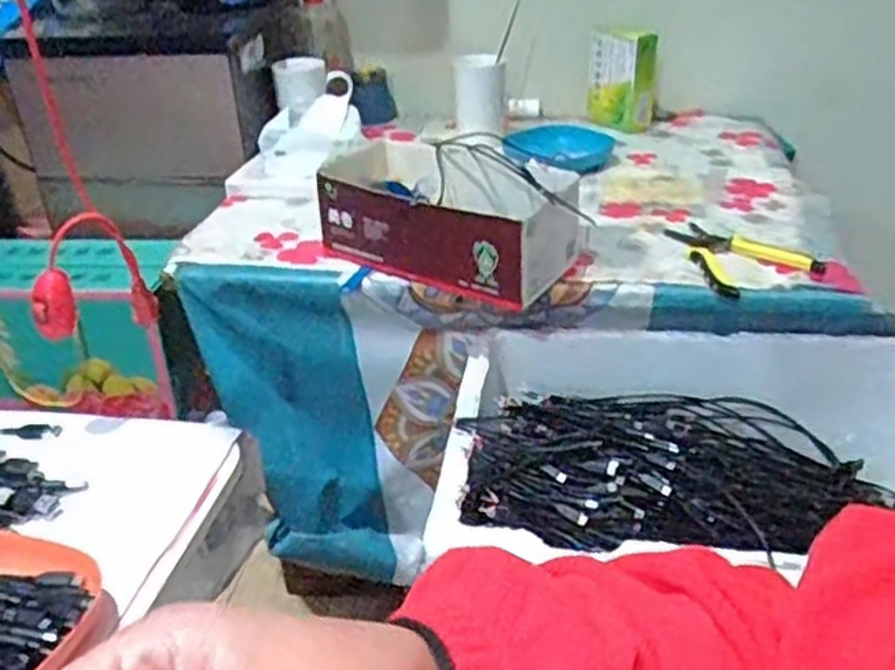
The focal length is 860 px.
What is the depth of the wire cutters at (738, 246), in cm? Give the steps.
Edges: (662, 230), (824, 275)
Real span ≈ 17.4 cm
Apparent span = √((824 - 662)² + (275 - 230)²) = 168 px
Depth = focal length × real span / apparent span = 860 × 17.4 / 168 = 89.1 cm
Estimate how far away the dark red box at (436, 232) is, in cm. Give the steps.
Edges: (315, 174), (578, 251)
Real span ≈ 28.6 cm
Apparent span = √((578 - 315)² + (251 - 174)²) = 274 px
Depth = focal length × real span / apparent span = 860 × 28.6 / 274 = 89.8 cm
